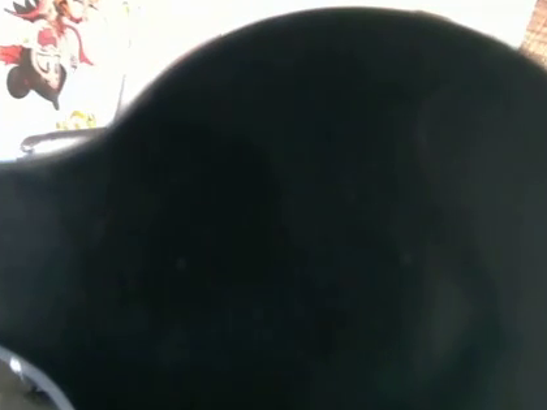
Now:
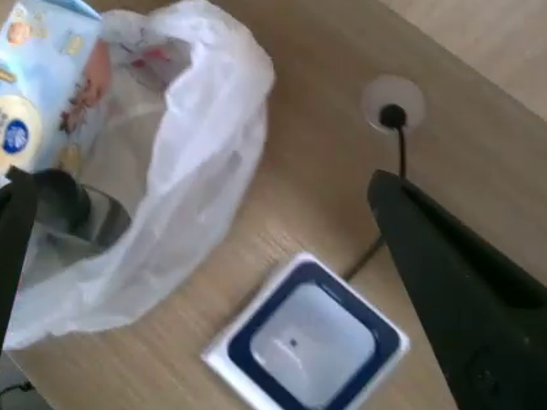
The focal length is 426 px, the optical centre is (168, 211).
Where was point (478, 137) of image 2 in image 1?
out of view
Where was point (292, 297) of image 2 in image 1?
out of view
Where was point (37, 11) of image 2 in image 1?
out of view
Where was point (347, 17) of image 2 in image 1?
out of view
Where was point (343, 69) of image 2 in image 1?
out of view
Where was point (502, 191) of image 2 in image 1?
out of view
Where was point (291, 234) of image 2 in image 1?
out of view
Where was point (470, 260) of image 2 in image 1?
on the gripper
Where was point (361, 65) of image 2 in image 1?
out of view
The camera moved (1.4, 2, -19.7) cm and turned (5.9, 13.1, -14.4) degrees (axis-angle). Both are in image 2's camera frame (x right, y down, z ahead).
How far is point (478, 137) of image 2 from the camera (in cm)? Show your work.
Match in image 1: out of view, so can't triangulate
Estimated depth ≈ 36.8 cm
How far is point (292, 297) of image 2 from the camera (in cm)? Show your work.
Match in image 1: out of view, so can't triangulate
Estimated depth ≈ 28.5 cm
